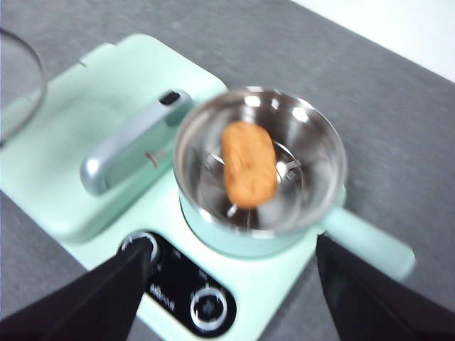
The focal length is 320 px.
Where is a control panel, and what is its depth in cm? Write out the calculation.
Location: (188, 294)
Opposite edges: (153, 265), (230, 327)
Apparent span = sqrt((230 - 153)^2 + (327 - 265)^2) = 99 px
Physical span ≈ 9.4 cm
Depth = focal length * physical span / apparent span = 320 * 9.4 / 99 = 30.4 cm
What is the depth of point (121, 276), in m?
0.10
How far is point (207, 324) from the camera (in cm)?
29.0
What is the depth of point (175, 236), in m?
0.34
